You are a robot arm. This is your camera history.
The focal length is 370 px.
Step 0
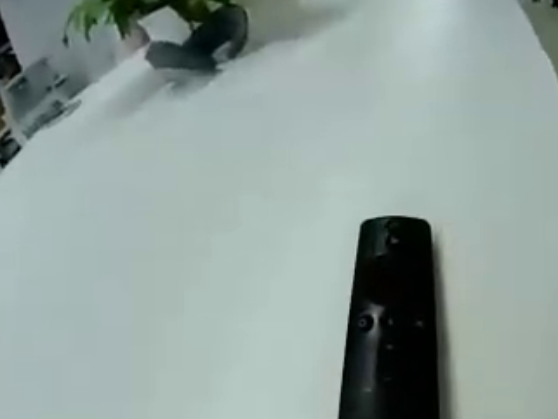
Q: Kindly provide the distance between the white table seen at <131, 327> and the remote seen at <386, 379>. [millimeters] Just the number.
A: 166
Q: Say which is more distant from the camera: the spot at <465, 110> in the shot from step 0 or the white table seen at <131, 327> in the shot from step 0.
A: spot at <465, 110> in the shot from step 0
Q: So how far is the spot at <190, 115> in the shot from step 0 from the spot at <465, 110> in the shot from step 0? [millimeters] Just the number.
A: 290
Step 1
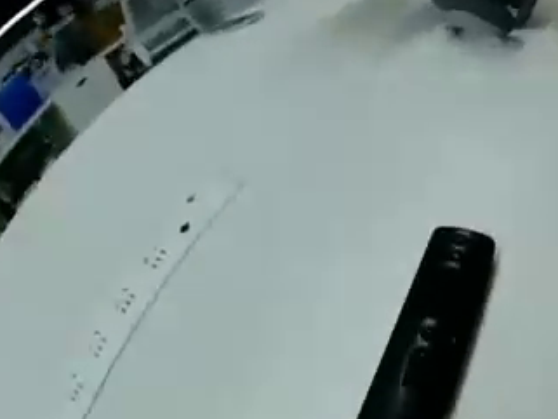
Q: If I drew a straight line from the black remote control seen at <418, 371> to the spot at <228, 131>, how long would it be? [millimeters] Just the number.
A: 308
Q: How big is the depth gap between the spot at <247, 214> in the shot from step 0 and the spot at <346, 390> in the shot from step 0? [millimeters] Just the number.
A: 128
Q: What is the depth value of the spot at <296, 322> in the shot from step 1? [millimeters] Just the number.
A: 204
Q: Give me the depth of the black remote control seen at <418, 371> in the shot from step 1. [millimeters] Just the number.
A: 147
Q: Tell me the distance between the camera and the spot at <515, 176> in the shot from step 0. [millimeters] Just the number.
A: 200
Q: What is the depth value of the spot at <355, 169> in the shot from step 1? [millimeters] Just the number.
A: 269
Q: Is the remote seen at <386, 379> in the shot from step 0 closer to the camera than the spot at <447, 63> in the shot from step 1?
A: Yep.
